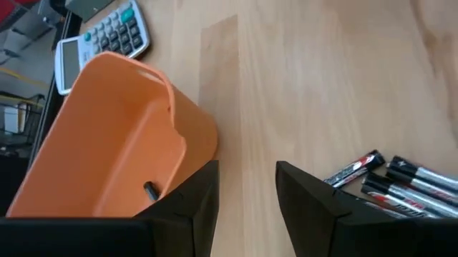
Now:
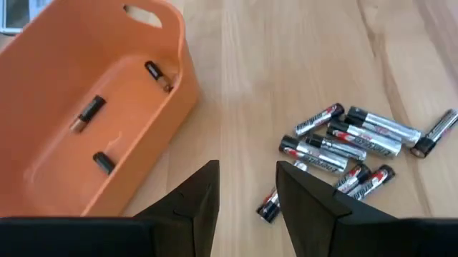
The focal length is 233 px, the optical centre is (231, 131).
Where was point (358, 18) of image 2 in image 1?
[409, 17]
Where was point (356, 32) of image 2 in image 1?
[405, 39]
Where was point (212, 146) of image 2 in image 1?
[235, 197]
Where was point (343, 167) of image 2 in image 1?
hidden
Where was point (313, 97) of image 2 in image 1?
[346, 138]
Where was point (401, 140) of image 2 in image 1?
out of view
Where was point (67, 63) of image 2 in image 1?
[103, 120]
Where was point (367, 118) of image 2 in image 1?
[418, 175]
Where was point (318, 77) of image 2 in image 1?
[351, 110]
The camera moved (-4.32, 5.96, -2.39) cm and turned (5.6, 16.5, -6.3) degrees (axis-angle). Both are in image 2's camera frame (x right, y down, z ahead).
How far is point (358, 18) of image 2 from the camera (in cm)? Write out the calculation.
In image 1: (409, 17)
Lens distortion: small
Without the rotation = (409, 17) rotated by (-5.6, -16.5, 6.3) degrees = (324, 72)
Shift in y = 72 - 18 = 54 px
Pixels from centre = 72 - 131 = -59 px
Depth = (focal length · move down - pixels from centre · move ahead) / shift = (233 · 5.96 - (-59) · (-2.39)) / 54 = (1388.68 - 141.01) / 54 = 1247.67 / 54 = 23.1 cm
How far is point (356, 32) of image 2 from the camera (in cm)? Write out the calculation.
In image 1: (405, 39)
Lens distortion: small
Without the rotation = (405, 39) rotated by (-5.6, -16.5, 6.3) degrees = (320, 89)
Shift in y = 89 - 32 = 57 px
Pixels from centre = 89 - 131 = -42 px
Depth = (focal length · move down - pixels from centre · move ahead) / shift = (233 · 5.96 - (-42) · (-2.39)) / 57 = (1388.68 - 100.38) / 57 = 1288.3 / 57 = 22.6 cm
